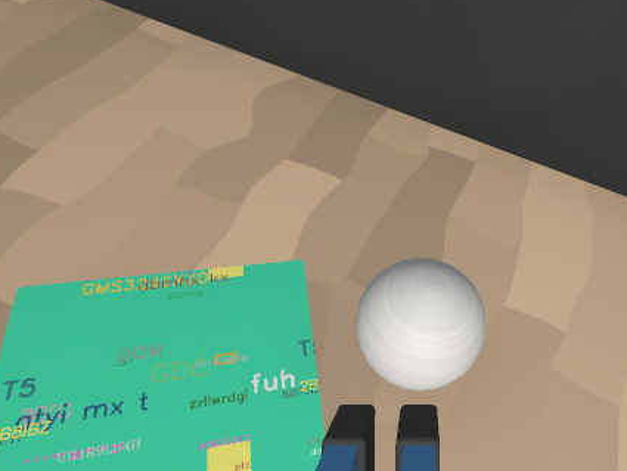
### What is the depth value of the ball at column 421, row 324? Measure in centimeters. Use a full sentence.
Looking through the camera, the ball at column 421, row 324 is about 20.2 cm away.

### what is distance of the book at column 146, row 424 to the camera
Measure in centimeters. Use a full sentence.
The z-distance from the camera to the book at column 146, row 424 is 22.3 cm.

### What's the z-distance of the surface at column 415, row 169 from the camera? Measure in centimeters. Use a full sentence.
From the lens, the surface at column 415, row 169 is about 32.7 cm away.

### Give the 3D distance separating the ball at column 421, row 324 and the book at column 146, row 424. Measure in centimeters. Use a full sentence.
From the ball at column 421, row 324 to the book at column 146, row 424 it is 11.2 cm.

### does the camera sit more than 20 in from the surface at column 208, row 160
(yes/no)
no

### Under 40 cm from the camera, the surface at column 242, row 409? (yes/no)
yes

